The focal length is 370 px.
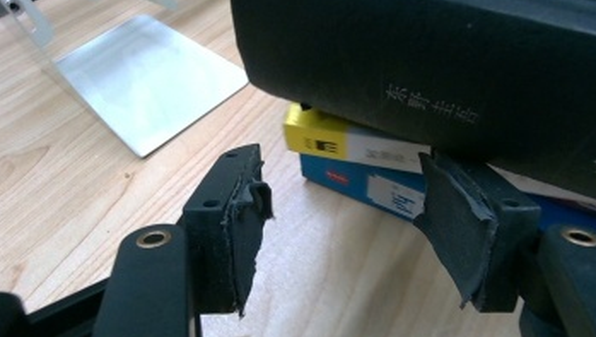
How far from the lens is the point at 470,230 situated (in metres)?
0.080

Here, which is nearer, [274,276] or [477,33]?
[477,33]

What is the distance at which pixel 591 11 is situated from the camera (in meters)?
0.065

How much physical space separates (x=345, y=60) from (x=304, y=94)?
1.6 centimetres

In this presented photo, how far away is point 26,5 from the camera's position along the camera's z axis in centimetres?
25.1

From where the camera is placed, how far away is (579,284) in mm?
58

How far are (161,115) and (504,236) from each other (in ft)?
0.659

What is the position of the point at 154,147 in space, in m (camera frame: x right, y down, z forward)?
(-0.078, -0.011, 0.209)

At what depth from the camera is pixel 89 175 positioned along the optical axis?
0.205m

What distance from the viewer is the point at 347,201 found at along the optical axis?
0.172 meters

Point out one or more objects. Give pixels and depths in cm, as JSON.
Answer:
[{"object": "black book", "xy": [472, 55], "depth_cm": 7.1}, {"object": "yellow book", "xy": [327, 135], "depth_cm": 11.9}, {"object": "blue book", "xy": [361, 183], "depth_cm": 15.9}]

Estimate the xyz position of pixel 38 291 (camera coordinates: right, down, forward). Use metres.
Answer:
(-0.113, 0.054, 0.165)

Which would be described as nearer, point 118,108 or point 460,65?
point 460,65

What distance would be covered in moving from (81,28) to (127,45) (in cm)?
5.8

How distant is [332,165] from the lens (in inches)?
6.34

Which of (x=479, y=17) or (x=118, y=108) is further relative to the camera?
(x=118, y=108)

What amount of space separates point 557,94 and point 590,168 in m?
0.020

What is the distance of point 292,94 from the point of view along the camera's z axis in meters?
0.097
